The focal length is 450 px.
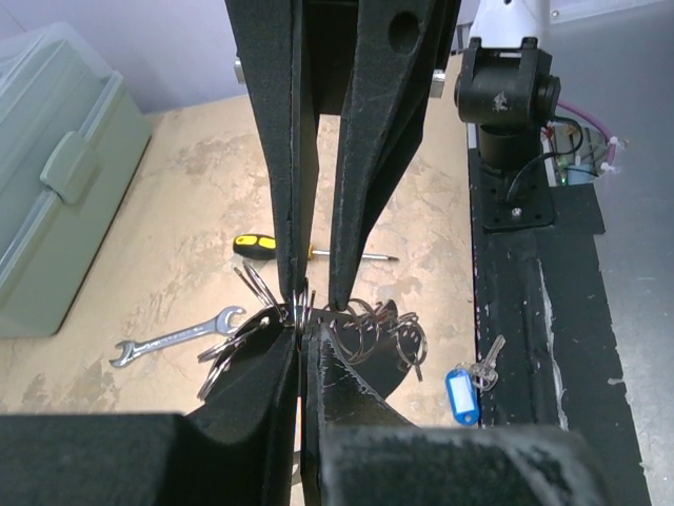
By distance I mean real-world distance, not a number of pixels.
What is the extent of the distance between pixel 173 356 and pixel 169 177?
0.320 m

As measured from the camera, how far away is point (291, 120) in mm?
121

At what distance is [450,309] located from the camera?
1.458ft

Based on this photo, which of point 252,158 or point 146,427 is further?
point 252,158

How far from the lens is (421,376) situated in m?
0.413

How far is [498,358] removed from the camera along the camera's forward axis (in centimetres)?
40.0

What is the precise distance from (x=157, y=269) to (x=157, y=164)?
22.5 centimetres

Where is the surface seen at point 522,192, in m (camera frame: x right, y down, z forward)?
(0.197, -0.064, 0.481)

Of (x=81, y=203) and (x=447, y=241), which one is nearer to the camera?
(x=447, y=241)

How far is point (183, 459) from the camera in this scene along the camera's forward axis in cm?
3.7

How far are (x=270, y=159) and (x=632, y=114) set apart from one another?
0.531 metres

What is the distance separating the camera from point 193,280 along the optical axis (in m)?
0.566

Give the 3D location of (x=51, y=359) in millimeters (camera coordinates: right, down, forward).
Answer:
(-361, 135, 560)

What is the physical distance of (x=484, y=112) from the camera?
41.6 cm

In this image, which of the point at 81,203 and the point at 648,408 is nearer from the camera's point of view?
the point at 648,408

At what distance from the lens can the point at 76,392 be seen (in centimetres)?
51.9

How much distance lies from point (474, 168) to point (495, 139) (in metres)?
0.075

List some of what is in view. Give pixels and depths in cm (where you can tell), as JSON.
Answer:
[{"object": "blue-tagged key", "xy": [461, 392], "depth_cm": 38.9}, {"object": "keyring", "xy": [372, 329]}]
